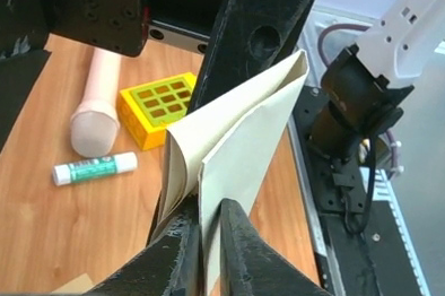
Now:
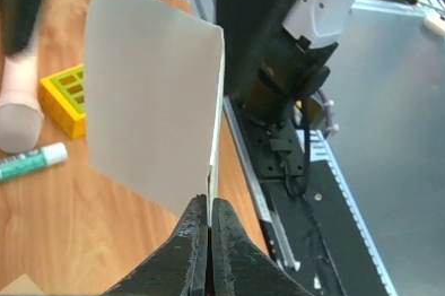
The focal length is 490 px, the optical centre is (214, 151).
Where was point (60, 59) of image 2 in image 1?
[139, 73]
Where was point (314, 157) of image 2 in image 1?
[376, 197]
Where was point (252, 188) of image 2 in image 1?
[310, 219]
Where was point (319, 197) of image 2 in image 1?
[377, 237]
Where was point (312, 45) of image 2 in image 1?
[390, 85]
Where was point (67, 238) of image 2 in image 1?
[128, 245]
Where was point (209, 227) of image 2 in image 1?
on the gripper
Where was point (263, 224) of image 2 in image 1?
[318, 257]
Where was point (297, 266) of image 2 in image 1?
out of view
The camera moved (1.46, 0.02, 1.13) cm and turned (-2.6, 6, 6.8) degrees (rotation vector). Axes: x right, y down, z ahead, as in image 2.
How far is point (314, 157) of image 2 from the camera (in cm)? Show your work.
Same point in image 1: (376, 197)
Lens distortion: small
Corrected for the turn = (376, 197) rotated by (2.6, -6, -6.8) degrees = (323, 158)
Parallax in x = 323 - 314 = 9 px, too small to triangulate
Estimated depth ≈ 61.0 cm
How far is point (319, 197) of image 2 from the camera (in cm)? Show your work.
Same point in image 1: (377, 237)
Lens distortion: small
Corrected for the turn = (377, 237) rotated by (2.6, -6, -6.8) degrees = (328, 196)
Parallax in x = 328 - 319 = 9 px, too small to triangulate
Estimated depth ≈ 57.3 cm
